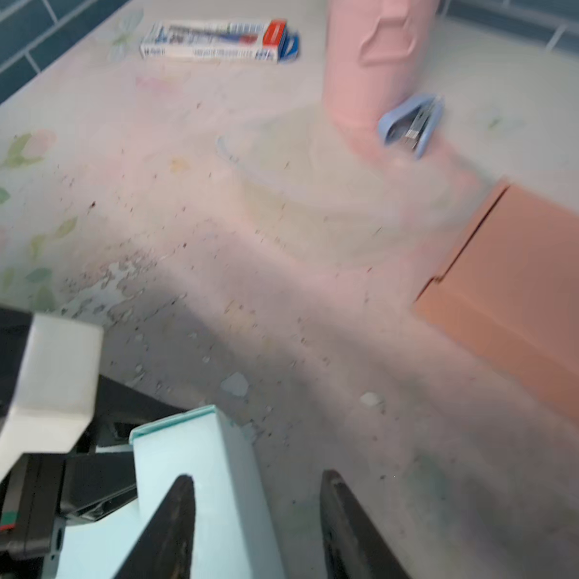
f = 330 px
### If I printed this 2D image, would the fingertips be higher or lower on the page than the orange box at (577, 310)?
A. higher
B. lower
B

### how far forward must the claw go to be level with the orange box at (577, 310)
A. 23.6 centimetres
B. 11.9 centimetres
B

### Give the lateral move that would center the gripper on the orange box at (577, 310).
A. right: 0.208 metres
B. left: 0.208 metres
A

